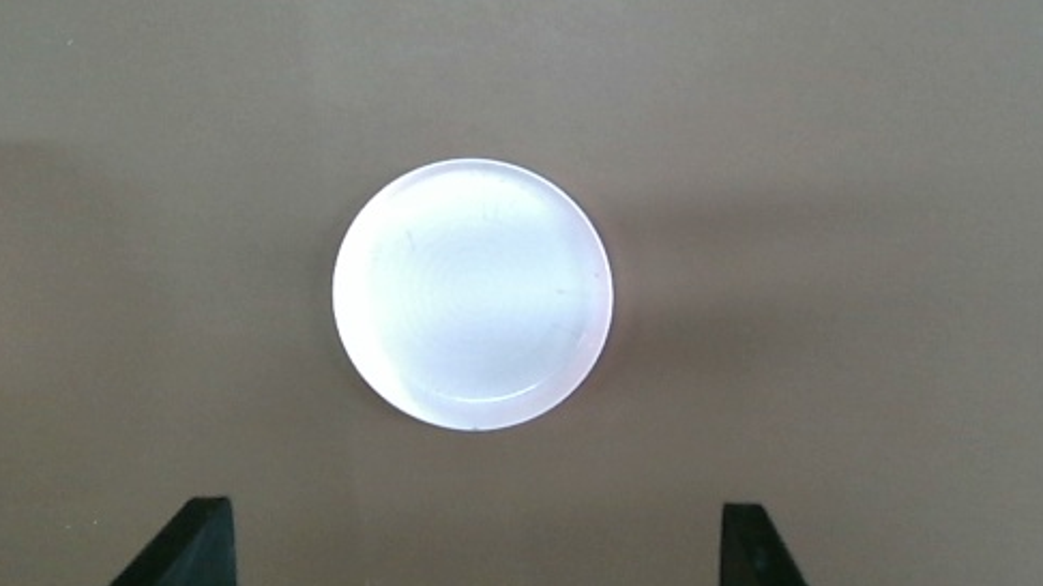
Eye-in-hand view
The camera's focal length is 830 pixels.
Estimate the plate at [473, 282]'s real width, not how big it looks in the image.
I'd put it at 18.6 cm.
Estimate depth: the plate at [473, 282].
The camera is 56.4 cm from the plate at [473, 282].
